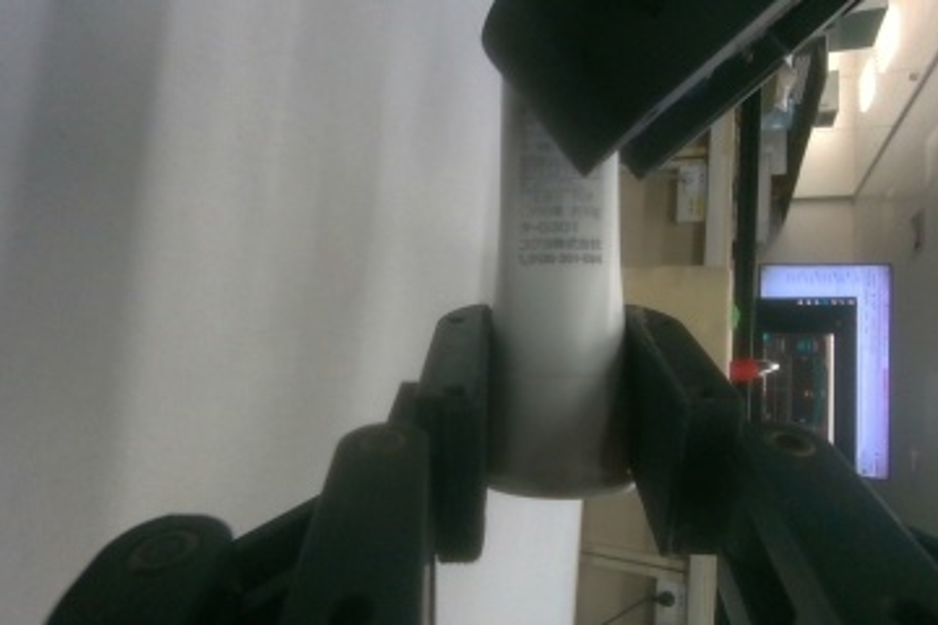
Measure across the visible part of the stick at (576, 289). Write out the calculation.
Actual size ≈ 1.8 cm
Endpoints: (496, 289), (621, 289)
Apparent size = 621 − 496 = 125 px
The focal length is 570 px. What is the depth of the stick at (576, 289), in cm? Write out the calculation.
Depth = focal length × actual size ÷ apparent size = 570 × 1.8 ÷ 125 = 8.2 cm
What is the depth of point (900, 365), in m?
3.40
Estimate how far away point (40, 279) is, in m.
0.10
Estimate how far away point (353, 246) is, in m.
0.18
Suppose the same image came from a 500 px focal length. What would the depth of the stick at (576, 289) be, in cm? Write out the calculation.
Depth = focal length × actual size ÷ apparent size = 500 × 1.8 ÷ 125 = 7.2 cm
